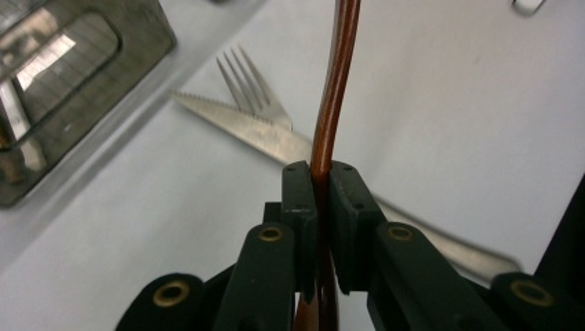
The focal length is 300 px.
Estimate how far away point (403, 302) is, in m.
0.055
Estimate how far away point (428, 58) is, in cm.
20.8
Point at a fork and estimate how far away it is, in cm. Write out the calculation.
Position in the image: (254, 97)
Edge pixels: (237, 105), (266, 84)
Size in the image = sqrt((266 - 237)^2 + (105 - 84)^2) = 36 px
True size ≈ 2.4 cm
Depth = focal length * true size / size in the image = 300 * 2.4 / 36 = 20.0 cm
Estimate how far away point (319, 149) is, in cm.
9.8
